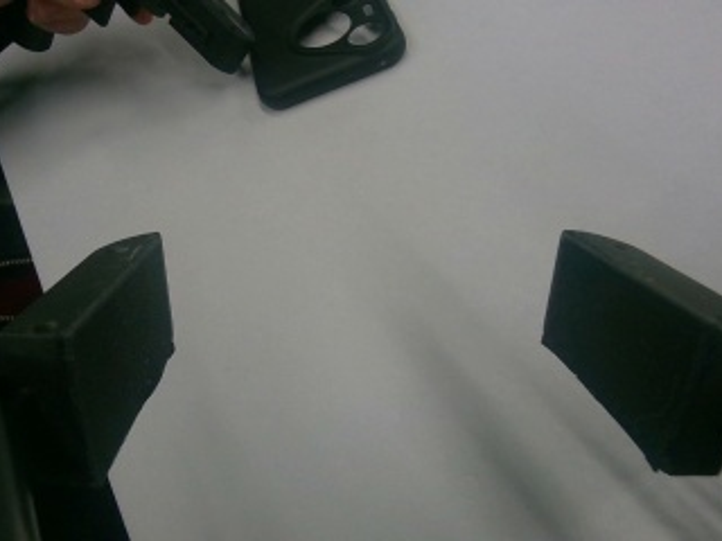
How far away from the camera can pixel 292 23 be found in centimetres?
26.0

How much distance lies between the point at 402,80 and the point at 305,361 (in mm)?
143

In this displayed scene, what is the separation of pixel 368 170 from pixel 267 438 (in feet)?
0.384

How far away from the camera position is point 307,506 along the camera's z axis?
153 millimetres

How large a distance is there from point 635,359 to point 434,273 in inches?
4.03

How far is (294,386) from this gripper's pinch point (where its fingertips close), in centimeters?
7.4

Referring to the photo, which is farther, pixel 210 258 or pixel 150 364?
pixel 210 258

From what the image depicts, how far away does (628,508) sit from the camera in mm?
135

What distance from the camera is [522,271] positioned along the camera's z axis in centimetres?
17.5

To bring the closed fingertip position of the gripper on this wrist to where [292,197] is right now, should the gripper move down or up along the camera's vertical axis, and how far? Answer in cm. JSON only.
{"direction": "up", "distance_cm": 3.9}

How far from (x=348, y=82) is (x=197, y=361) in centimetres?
15.1

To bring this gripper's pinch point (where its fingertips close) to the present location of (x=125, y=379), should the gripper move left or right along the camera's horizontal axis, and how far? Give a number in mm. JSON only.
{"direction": "left", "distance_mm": 39}

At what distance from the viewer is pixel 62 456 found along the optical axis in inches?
2.63

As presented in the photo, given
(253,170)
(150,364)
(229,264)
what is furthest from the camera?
(253,170)

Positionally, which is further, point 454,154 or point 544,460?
point 454,154

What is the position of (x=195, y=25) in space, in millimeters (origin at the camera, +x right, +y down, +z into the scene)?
(-84, -123, 240)

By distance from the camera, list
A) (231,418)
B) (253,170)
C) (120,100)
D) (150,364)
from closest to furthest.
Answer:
(150,364) < (231,418) < (253,170) < (120,100)

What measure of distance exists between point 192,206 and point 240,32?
0.092 m

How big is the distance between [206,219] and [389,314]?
0.328ft

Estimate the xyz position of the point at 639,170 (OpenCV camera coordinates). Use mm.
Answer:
(100, -36, 183)

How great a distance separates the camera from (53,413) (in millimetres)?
65

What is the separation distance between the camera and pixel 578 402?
0.493 ft

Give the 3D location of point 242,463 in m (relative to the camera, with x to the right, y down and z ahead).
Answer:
(-0.040, 0.066, 0.164)

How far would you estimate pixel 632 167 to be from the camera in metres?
0.184

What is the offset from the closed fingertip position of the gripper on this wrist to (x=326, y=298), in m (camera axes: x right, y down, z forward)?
(-0.014, 0.004, 0.074)

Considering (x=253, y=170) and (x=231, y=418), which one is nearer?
(x=231, y=418)

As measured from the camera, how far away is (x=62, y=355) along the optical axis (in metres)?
0.063
